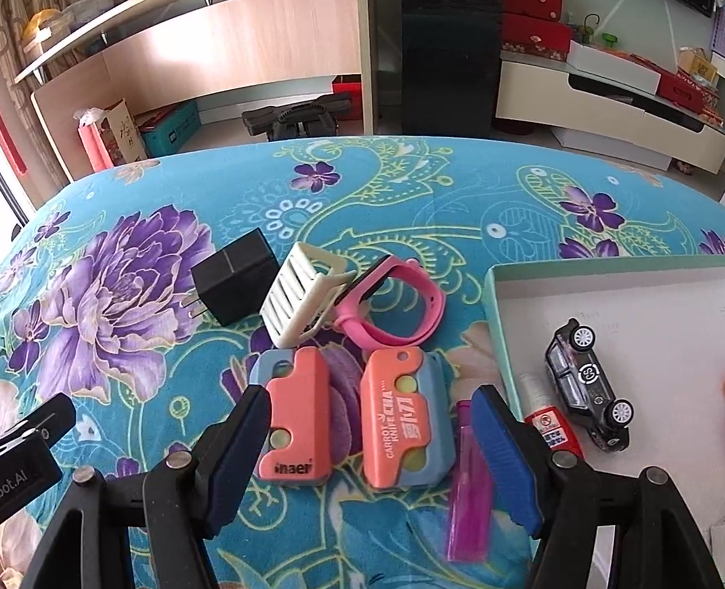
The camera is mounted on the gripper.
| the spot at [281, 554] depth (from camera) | 12.4 centimetres. |
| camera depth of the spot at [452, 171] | 28.2 centimetres. |
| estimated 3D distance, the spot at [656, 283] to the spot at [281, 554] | 30.0 centimetres. |
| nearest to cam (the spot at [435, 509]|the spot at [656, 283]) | The spot at [435, 509]. |
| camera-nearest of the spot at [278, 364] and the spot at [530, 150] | The spot at [278, 364]. |
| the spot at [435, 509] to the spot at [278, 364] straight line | 10.6 centimetres. |
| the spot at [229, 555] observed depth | 12.2 centimetres. |
